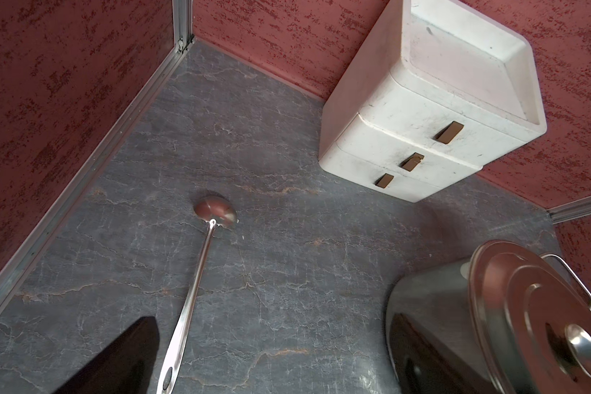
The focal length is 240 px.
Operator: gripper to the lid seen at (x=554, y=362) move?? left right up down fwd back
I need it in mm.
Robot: right: 328 millimetres, down: 210 millimetres and forward: 105 millimetres
